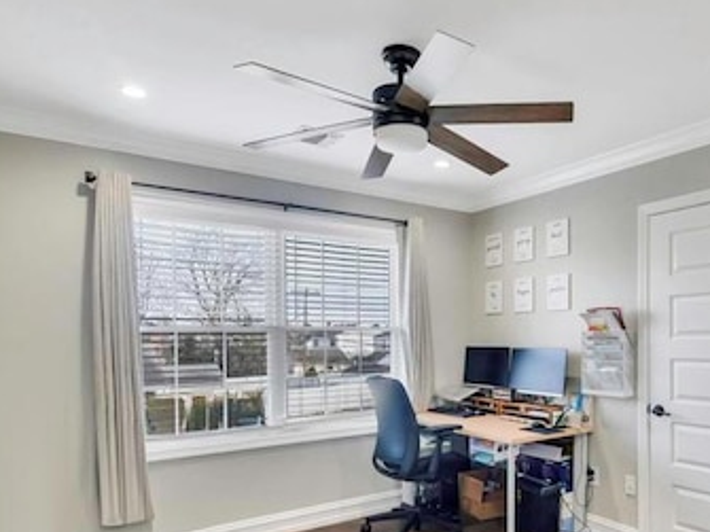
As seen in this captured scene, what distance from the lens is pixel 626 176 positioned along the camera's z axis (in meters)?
3.37

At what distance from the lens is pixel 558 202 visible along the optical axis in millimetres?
3874

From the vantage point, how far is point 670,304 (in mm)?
2967

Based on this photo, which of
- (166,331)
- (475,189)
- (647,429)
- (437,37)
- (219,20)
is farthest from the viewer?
(475,189)

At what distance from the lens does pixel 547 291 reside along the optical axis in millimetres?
3855

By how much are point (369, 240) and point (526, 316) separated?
1.34m

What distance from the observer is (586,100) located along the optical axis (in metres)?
2.71

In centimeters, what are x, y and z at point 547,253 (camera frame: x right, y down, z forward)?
(143, -9, 390)

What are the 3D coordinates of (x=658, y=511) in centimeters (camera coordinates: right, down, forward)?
(182, 148, 289)

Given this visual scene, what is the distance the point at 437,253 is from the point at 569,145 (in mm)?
1512

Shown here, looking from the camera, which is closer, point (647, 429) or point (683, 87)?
point (683, 87)

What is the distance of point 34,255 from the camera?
3322 millimetres

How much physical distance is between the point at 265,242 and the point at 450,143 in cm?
187

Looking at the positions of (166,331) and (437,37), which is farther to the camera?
(166,331)

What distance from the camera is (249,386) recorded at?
3.81 metres

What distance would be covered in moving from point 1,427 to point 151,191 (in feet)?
4.92

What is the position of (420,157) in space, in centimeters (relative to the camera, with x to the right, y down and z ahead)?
(46, -68, 370)

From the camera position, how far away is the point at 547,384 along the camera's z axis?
3.57 meters

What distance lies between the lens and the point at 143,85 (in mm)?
2943

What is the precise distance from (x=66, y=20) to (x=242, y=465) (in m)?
2.53

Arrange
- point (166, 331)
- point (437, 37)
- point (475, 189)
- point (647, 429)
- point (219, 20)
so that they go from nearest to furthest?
point (437, 37) < point (219, 20) < point (647, 429) < point (166, 331) < point (475, 189)

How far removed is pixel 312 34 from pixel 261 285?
1.96 meters

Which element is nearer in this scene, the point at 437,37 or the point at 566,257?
the point at 437,37
